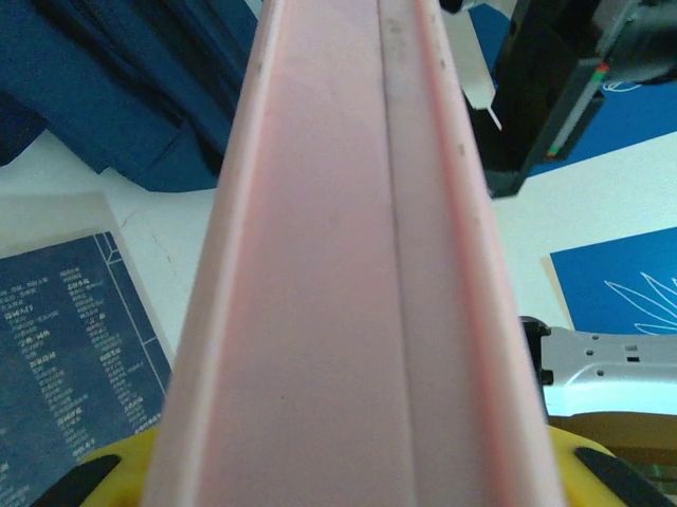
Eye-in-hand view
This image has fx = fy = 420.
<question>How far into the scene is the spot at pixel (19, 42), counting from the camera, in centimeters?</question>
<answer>16.0 centimeters</answer>
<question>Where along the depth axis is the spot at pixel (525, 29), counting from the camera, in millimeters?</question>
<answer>158 millimeters</answer>
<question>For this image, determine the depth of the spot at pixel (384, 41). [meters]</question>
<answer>0.100 meters</answer>
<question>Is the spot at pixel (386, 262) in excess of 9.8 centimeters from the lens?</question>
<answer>No</answer>
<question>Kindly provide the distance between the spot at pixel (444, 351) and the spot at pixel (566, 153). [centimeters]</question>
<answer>14.3 centimeters</answer>
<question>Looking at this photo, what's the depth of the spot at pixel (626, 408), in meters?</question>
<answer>0.326 meters</answer>
